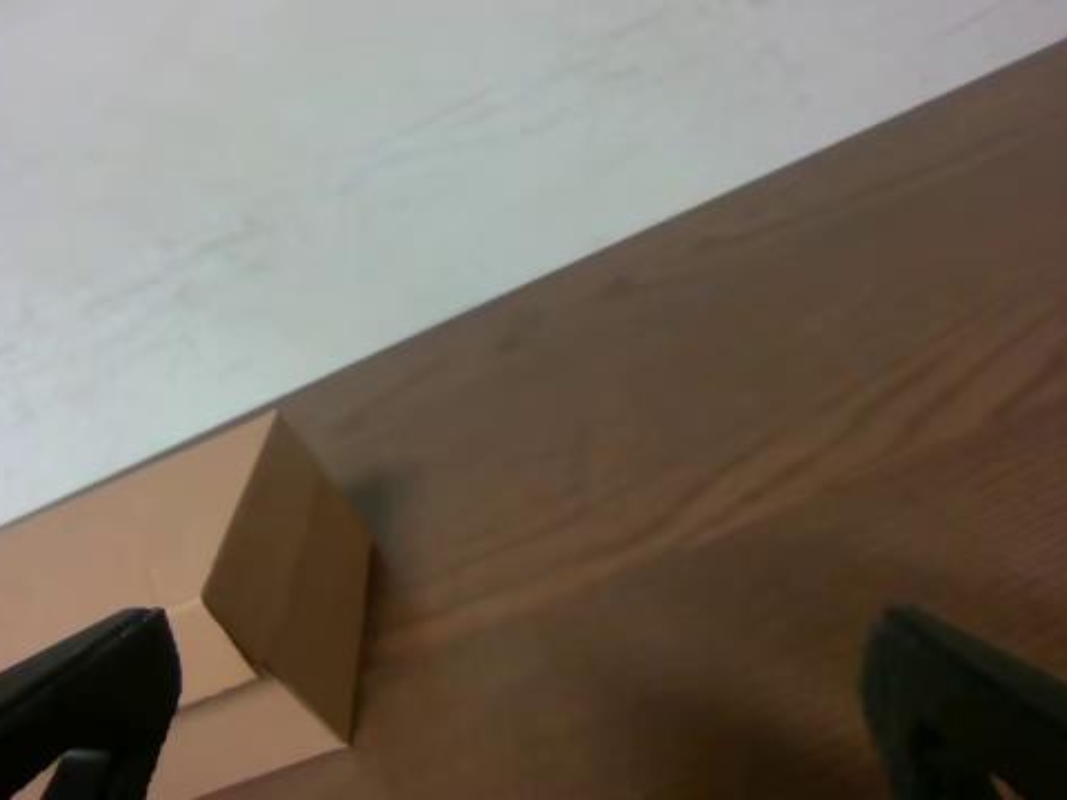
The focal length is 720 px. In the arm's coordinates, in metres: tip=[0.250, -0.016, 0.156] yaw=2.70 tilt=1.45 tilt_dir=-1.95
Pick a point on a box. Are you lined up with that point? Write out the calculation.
Box: pixel (216, 536)
Spot straight below the gripper: below the picture
Offset right in the picture ≈ -0.158 m
Offset up in the picture ≈ 0.150 m
Picture right, in the arm's axes = (cos(yaw), sin(yaw)) = (cos(2.70), sin(2.70)) = (-0.904, 0.427)
Picture up, in the arm's axes = (-sin(yaw), cos(yaw)) = (-0.427, -0.904)
Move = offset right × picture right + offset up × picture up = -0.158 × (-0.904, 0.427) + 0.150 × (-0.427, -0.904) = (0.079, -0.203) m
New position = tip + move = (0.250, -0.016) + (0.079, -0.203) = (0.329, -0.219) m
Distance to move = √(0.079² + (-0.203)²) = 0.218 m
Lined up (within 0.02 m)? 0.218 ≥ 0.02, so no
